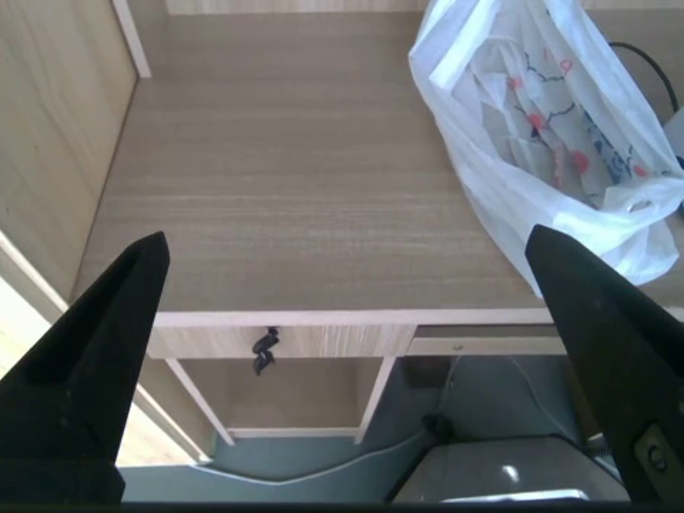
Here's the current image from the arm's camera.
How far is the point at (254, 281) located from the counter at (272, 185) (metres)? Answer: 0.113 metres
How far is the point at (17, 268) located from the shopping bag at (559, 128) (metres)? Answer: 0.527 metres
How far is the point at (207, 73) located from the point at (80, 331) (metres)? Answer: 0.555 metres
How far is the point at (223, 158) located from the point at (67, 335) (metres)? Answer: 0.433 metres
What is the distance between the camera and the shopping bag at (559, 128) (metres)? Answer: 0.521 metres
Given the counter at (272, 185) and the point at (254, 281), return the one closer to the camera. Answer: the point at (254, 281)
